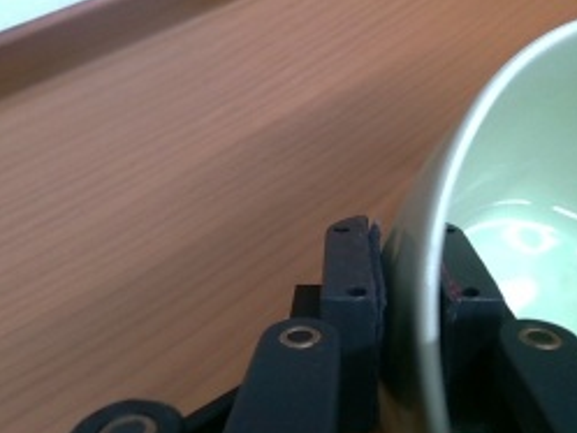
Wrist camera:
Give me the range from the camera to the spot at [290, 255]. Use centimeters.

It's roughly 12.9 centimeters from the lens.

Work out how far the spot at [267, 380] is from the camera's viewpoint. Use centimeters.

Depth: 6.3 centimeters.

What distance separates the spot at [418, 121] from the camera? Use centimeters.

It's 14.9 centimeters away.

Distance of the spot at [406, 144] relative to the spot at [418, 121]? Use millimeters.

That's roughly 9 millimeters.

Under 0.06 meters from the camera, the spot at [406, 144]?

no

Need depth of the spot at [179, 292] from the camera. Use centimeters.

Somewhere near 12.1 centimeters.

